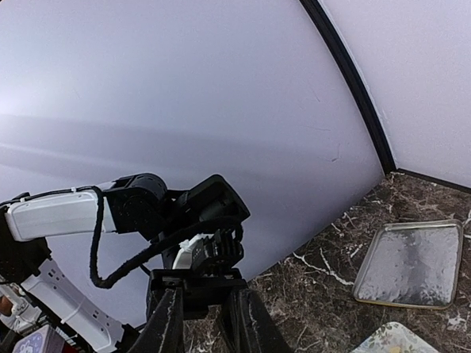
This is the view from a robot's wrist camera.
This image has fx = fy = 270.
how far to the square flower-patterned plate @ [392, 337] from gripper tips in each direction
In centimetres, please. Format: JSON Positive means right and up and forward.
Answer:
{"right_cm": 26.3, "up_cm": -25.7, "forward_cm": 7.7}
